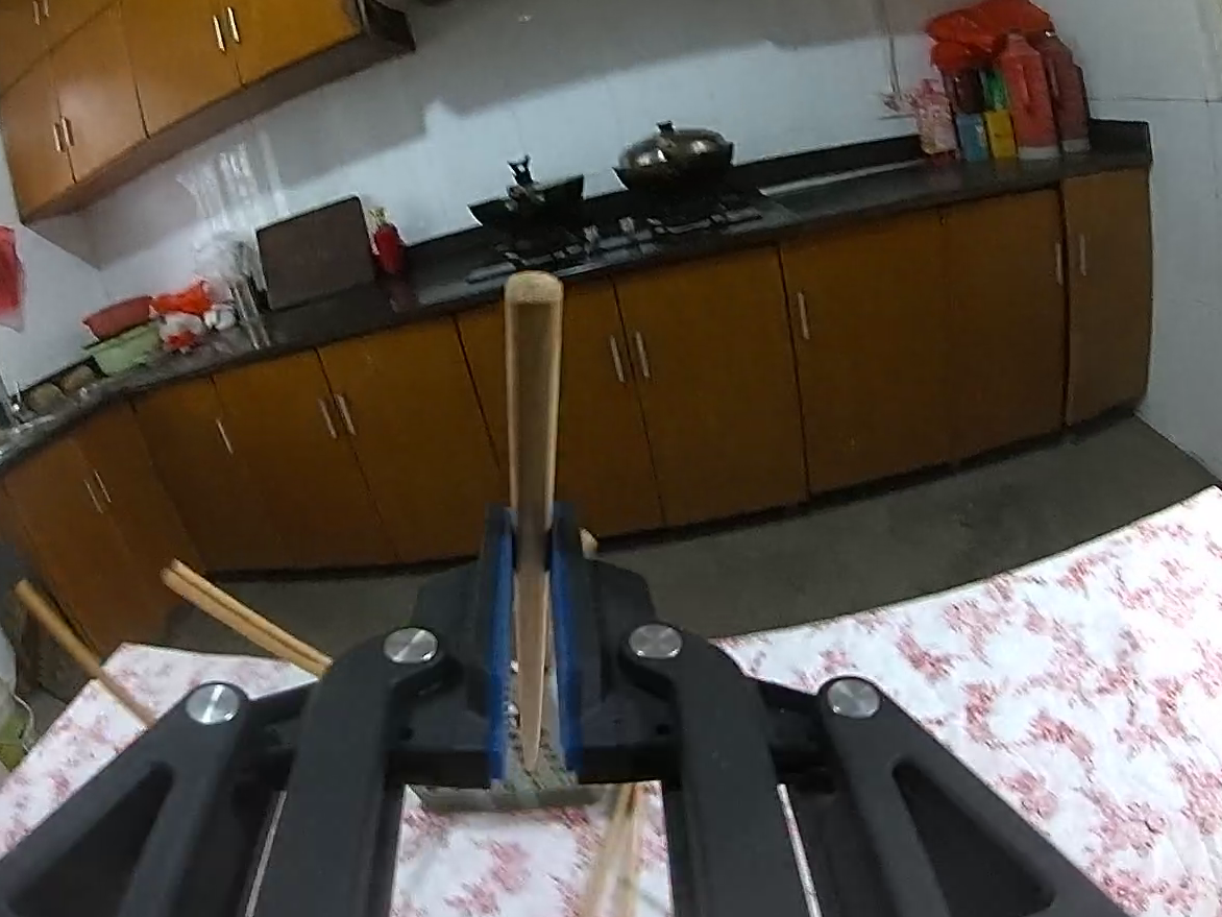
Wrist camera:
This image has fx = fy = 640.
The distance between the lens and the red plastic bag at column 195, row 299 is 2075 millimeters.
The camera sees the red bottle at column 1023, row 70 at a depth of 1168 millimeters.
